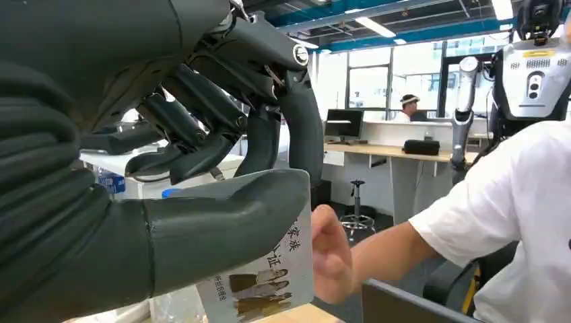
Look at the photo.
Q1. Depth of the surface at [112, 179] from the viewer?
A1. The camera is 765 millimetres from the surface at [112, 179].

